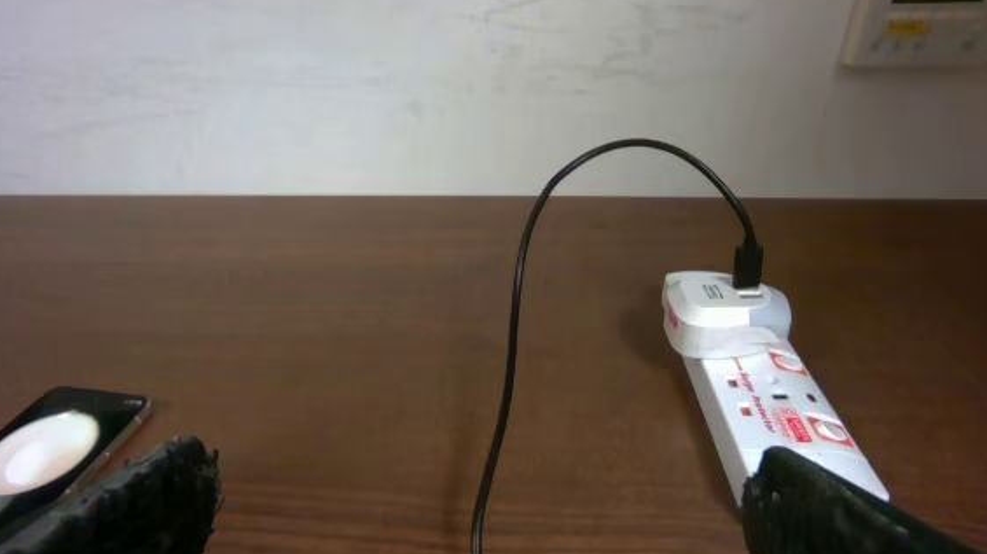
**In which direction and by how much should the end effector translate sideways to align with the phone?**
242 millimetres to the left

**In which direction and by how much should the end effector translate sideways to align with the white adapter?**
150 millimetres to the right

**gripper pushed 100 millimetres where it points... still short of the white adapter?**
Yep

